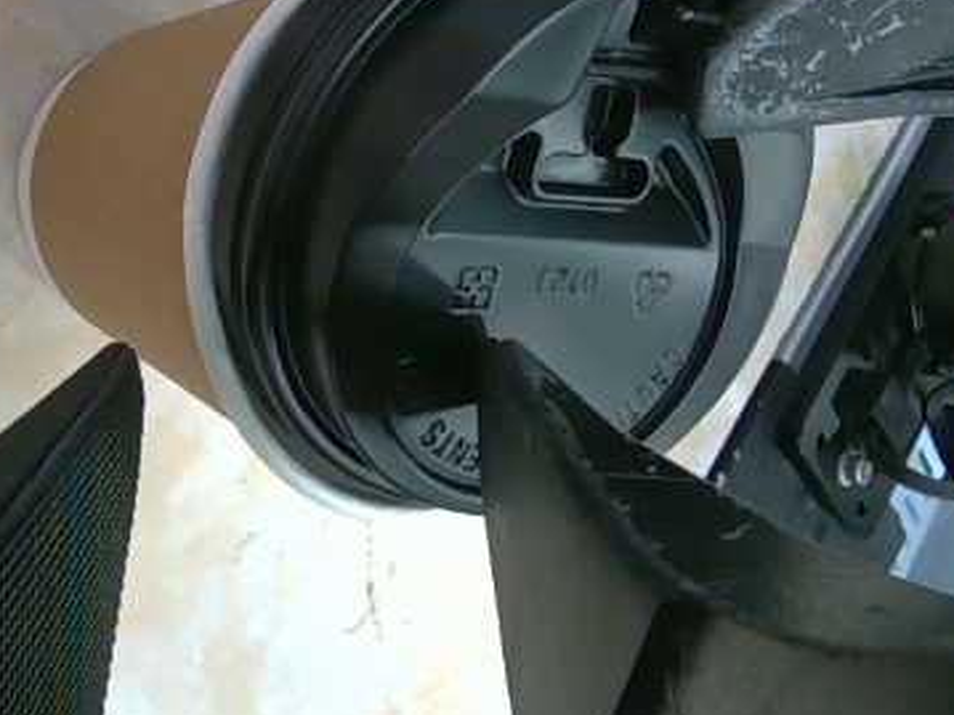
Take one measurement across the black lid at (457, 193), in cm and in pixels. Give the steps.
Physical size ≈ 6.4 cm
Endpoints: (214, 250), (698, 138)
Apparent size = sqrt((698 - 214)^2 + (250 - 138)^2) = 497 px
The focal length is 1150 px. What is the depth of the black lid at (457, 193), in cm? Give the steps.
Depth = focal length * physical size / apparent size = 1150 * 6.4 / 497 = 14.8 cm
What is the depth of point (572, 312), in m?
0.148
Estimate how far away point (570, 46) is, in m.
0.132
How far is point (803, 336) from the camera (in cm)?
40.3
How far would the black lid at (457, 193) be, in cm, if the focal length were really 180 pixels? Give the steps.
Depth = focal length * physical size / apparent size = 180 * 6.4 / 497 = 2.3 cm
